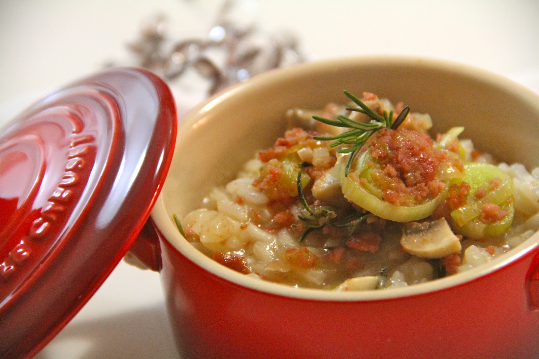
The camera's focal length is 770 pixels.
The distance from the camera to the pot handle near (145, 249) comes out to 7.4 inches.
